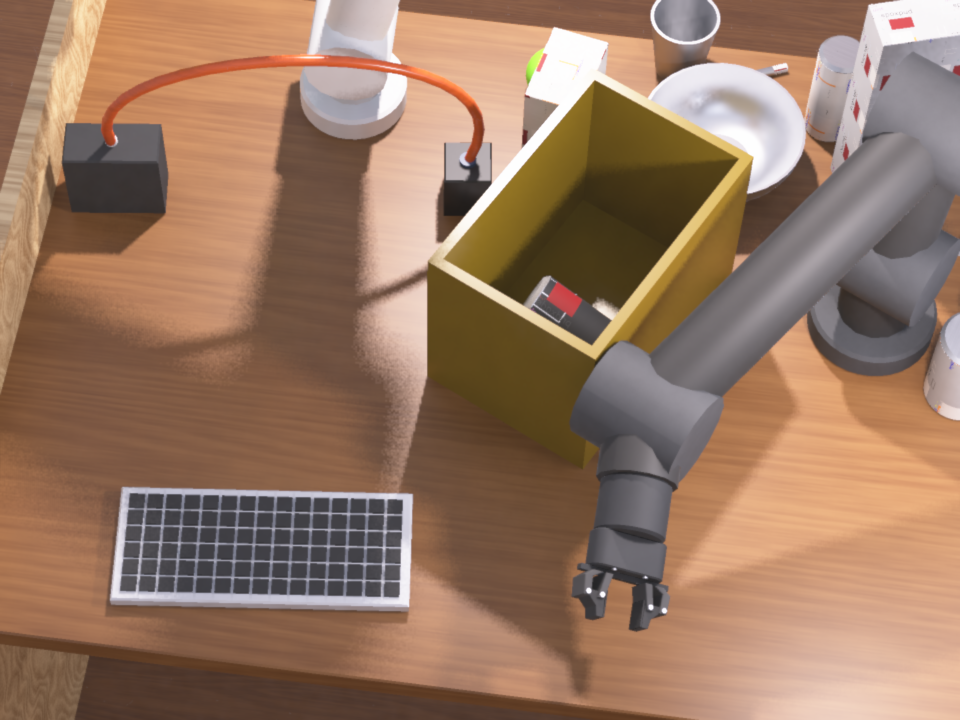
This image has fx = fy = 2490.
Question: Estimate the real-world distance between the can seen at column 830, row 87 and the spot at pixel column 879, row 65. Report lengths in m.
Answer: 0.18 m.

Question: Estimate the real-world distance between the cup seen at column 682, row 33 and the spot at pixel column 842, row 29. Report lengths in m.
Answer: 1.07 m.

Question: Estimate the real-world distance between the keyboard seen at column 263, row 549 and the spot at pixel column 125, row 496. Report lengths in m.
Answer: 0.16 m.

Question: Estimate the real-world distance between the spot at pixel column 604, row 453 and the spot at pixel column 364, row 566. Report lengths in m.
Answer: 0.29 m.

Question: Estimate the real-world distance between the spot at pixel column 154, row 512 and the spot at pixel column 125, row 668. Report lengths in m.
Answer: 0.80 m.

Question: From this vantage point, how far off is the spot at pixel column 604, row 453? Report lengths in m.
Answer: 2.42 m.

Question: depth check: the keyboard seen at column 263, row 549 vs the spot at pixel column 842, row 29, which is farther
Answer: The spot at pixel column 842, row 29.

Question: What distance separates the spot at pixel column 125, row 496 from the camera? Report lengths in m.
Answer: 2.57 m.

